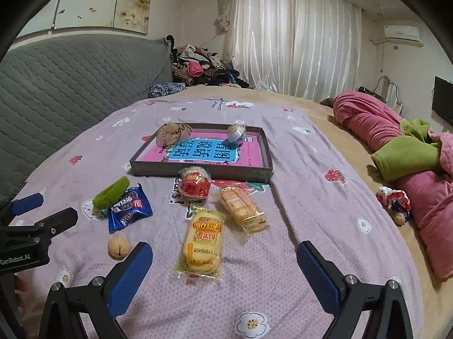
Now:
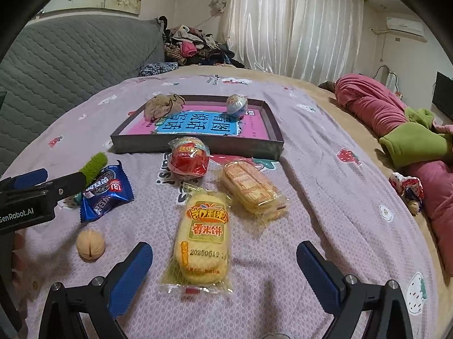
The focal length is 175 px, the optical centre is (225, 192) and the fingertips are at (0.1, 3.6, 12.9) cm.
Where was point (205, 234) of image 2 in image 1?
[204, 239]
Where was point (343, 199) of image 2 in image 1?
[322, 215]
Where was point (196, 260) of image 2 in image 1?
[197, 255]
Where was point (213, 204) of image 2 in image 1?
[211, 219]
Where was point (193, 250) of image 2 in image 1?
[195, 249]
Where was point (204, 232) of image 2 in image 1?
[204, 238]
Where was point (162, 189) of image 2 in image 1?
[174, 207]
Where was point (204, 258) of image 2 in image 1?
[202, 254]
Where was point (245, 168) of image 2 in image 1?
[237, 192]
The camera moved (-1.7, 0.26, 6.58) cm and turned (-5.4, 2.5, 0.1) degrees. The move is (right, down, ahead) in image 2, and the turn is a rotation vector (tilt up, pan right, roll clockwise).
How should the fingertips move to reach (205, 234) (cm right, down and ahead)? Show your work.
In image 1: (204, 239)
Lens distortion: small
Without the rotation = (204, 239) rotated by (5.4, -2.5, -0.1) degrees = (197, 222)
Shift in y = 222 - 234 = -12 px
Pixels from centre = 222 - 192 = 30 px
Depth = (focal length * move down - pixels from centre * move ahead) / shift = (175 * 0.26 - 30 * 6.58) / (-12) = (45.5 - 197.4) / (-12) = -151.9 / (-12) = 12.7 cm
Right of the camera = (x - centre x) * depth / focal length = (205 - 225) * 12.7 / 175 = -1.5 cm
Down from the camera = (y - centre y) * depth / focal length = (234 - 192) * 12.7 / 175 = 3.0 cm
Offset = (right, down, depth) - fingertips = (-1.5, 3.0, 12.7) - (0.1, 3.6, 12.9) = (-1.6, -0.6, -0.2) cm
Between the fingers? yes
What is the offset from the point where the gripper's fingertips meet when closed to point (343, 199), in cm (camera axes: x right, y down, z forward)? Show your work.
In image 1: (322, 215)
Lens distortion: too large to triangulate
Depth: about 20.8 cm
Right of the camera: about 16.9 cm
Down from the camera: about 0.9 cm
Offset = (right, down, depth) - fingertips = (16.9, 0.9, 20.8) - (0.1, 3.6, 12.9) = (16.8, -2.7, 7.9) cm
Between the fingers? no
